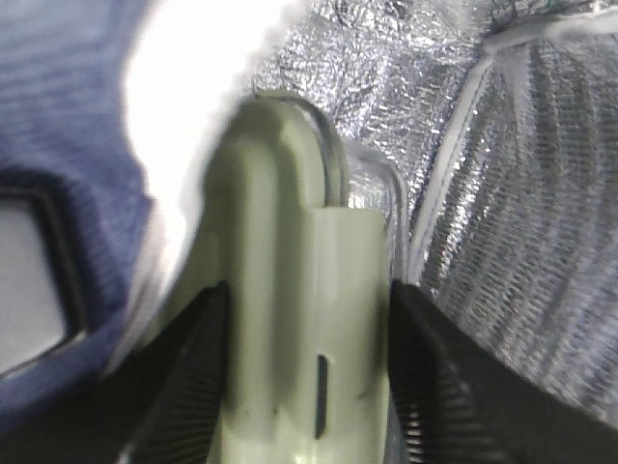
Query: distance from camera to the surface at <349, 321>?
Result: 0.097 m
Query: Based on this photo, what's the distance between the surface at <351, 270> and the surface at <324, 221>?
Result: 0.011 m
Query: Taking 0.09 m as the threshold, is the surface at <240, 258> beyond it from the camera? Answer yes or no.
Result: yes
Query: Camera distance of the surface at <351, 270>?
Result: 0.098 m
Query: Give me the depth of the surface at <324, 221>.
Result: 0.097 m
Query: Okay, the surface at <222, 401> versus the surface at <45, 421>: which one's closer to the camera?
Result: the surface at <45, 421>
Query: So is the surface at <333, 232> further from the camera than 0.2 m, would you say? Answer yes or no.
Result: no
